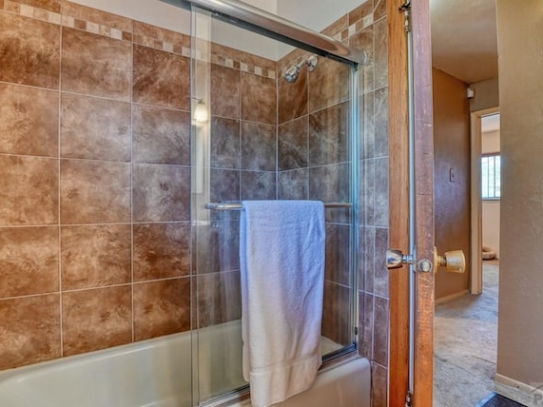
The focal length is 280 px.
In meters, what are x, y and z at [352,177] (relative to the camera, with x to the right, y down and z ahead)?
(0.42, -0.14, 1.49)

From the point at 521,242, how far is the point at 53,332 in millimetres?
2075

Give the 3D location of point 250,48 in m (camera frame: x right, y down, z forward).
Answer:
(-0.11, -0.84, 1.51)

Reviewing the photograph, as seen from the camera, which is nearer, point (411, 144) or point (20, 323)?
point (411, 144)

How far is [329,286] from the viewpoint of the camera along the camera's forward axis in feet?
4.78

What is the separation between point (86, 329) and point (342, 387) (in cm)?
130

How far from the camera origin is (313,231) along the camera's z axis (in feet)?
4.22

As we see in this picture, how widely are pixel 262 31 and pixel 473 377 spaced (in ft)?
5.53

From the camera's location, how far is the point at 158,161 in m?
1.60

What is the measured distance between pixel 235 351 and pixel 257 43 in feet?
4.93

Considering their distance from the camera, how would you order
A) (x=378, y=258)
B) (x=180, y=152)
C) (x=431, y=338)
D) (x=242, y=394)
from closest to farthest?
(x=431, y=338)
(x=242, y=394)
(x=378, y=258)
(x=180, y=152)

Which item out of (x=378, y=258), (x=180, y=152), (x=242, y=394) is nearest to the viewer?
(x=242, y=394)

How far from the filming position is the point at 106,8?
1.45 m

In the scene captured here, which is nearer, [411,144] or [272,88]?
[411,144]

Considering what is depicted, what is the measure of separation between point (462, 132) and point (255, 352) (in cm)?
111

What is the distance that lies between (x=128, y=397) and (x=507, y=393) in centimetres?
168

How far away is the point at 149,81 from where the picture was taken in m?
1.57

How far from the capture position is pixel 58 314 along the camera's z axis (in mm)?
1353

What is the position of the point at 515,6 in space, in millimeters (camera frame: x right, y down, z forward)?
(883, -714, 1043)

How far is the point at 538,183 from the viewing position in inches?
41.3

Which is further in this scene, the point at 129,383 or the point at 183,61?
the point at 183,61

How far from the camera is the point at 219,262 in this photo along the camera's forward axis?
1.24m

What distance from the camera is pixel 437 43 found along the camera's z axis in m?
0.93
